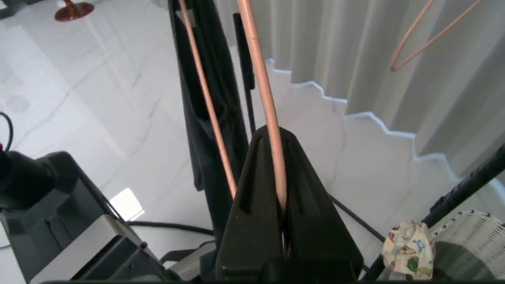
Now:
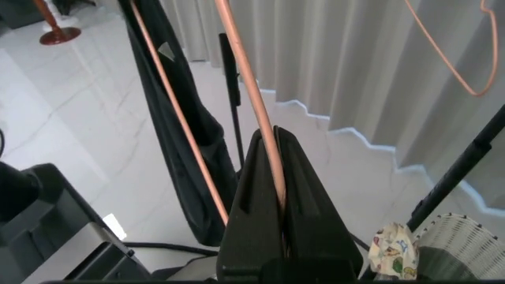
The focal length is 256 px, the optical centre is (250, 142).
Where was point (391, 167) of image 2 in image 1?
[410, 155]
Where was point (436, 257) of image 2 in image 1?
[452, 252]
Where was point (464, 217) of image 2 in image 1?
[487, 215]
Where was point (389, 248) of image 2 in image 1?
[404, 247]
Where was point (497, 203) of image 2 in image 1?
out of view
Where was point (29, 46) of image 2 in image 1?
[45, 23]
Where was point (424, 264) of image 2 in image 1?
[438, 258]
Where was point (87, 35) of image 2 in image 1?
[100, 11]
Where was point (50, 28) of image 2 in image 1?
[63, 4]
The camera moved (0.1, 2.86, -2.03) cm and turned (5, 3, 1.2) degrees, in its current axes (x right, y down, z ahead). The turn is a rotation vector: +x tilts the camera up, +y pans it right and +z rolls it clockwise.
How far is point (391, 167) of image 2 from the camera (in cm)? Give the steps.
In image 1: (410, 155)
Lens distortion: small
With the camera's turn undone = (410, 155) rotated by (-5, -3, -1.2) degrees = (394, 174)
Shift in y = 174 - 167 = 7 px, too small to triangulate
Estimated depth ≈ 129.0 cm
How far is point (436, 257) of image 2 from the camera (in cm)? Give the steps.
In image 1: (452, 252)
Lens distortion: small
With the camera's turn undone = (452, 252) rotated by (-5, -3, -1.2) degrees = (441, 270)
Shift in y = 270 - 257 = 13 px
Pixels from centre = 270 - 142 = 128 px
Depth = (focal length × move down - pixels from centre × move ahead) / shift = (256 × 2.86 - 128 × (-2.03)) / 13 = (732.16 - (-259.84)) / 13 = 992 / 13 = 76.3 cm
